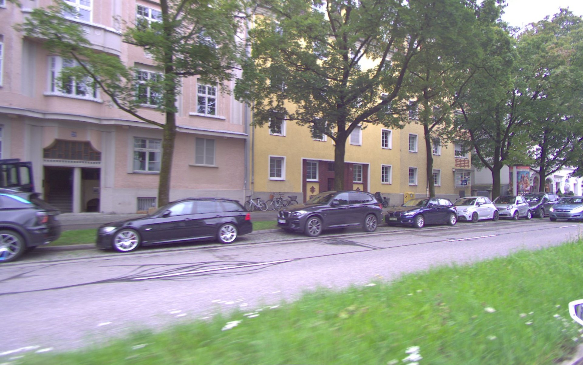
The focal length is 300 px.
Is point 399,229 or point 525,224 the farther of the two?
point 525,224

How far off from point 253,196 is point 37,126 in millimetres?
11915

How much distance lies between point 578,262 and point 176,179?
17.5 m

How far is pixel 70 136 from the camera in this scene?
1542 cm

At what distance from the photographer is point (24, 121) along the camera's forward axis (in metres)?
14.4

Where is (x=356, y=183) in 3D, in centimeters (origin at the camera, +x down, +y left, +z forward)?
(-6, -531, 2545)

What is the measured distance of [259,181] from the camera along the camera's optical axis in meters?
20.7

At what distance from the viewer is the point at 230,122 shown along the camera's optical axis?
19.6 metres

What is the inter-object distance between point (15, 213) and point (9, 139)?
1032 cm

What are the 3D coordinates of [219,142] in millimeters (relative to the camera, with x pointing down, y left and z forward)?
(-2619, 4765, 19309)

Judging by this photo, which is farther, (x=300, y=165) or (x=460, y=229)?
(x=300, y=165)

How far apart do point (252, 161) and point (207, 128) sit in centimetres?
364

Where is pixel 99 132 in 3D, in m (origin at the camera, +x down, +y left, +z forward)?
(-2.72, 10.50, 16.16)

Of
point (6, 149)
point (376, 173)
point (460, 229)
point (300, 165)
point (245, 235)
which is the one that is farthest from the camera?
point (376, 173)

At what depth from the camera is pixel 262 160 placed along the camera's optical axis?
818 inches

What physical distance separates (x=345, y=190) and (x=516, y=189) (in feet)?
47.3

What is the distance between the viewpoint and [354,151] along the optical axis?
25154 millimetres

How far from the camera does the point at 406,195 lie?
27632 millimetres

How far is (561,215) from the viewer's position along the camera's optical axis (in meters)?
18.0

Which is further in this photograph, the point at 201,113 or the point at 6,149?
the point at 201,113

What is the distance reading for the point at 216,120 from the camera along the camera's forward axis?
1896 cm

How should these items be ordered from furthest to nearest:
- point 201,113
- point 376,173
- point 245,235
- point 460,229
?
1. point 376,173
2. point 201,113
3. point 460,229
4. point 245,235

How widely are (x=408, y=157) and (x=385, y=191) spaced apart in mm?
4426
